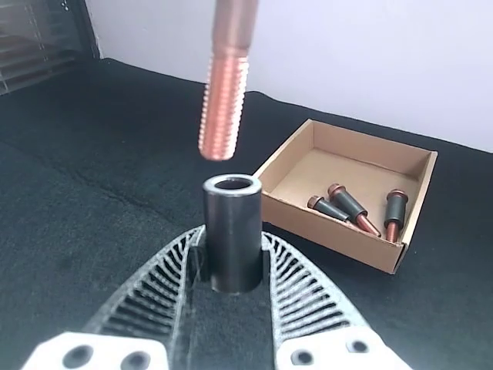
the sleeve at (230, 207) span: 4.2cm.
